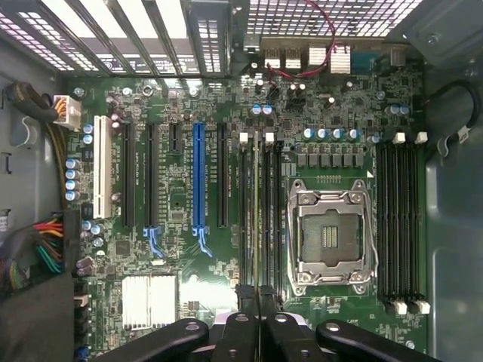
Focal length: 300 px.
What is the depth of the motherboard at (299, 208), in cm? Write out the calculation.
Actual size ≈ 30.6 cm
Opposite edges: (81, 212), (425, 206)
Size in pixels = √((425 − 81)² + (212 − 206)²) = 344 px
Distance from the camera = focal length × actual size / size in pixels = 300 × 30.6 / 344 = 26.7 cm
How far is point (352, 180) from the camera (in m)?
0.268
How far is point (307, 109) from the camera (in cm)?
26.8
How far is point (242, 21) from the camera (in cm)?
21.2
